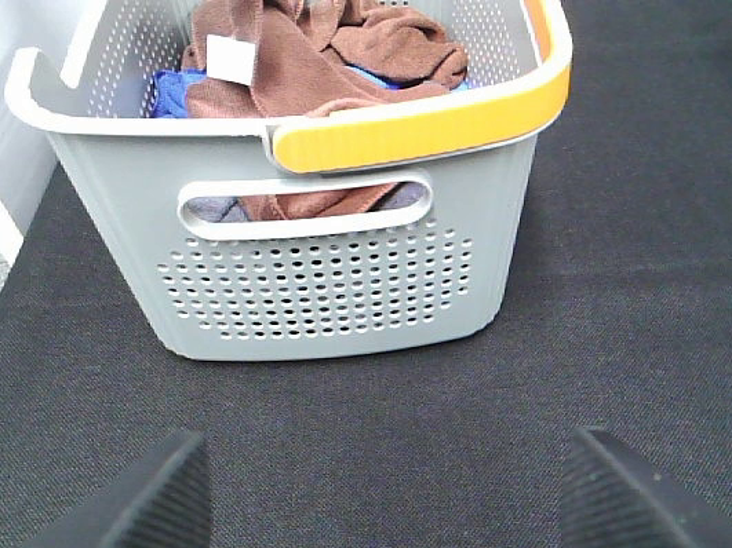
Taking the basket at (316,289) as the fixed target, in which direction, right or left, must the blue cloth at (173,94) travel within the frame?
(a) right (b) left
a
gripper close to the towel at (277,97): should it move right or left to back off?
(a) left (b) right
b
Relative to where the basket at (316,289) is in the frame, is the towel at (277,97) up or down?
(a) up (b) down
a
To get to the basket at (316,289), what vertical direction in the photo does the blue cloth at (173,94) need to move in?
(a) down (b) up
a
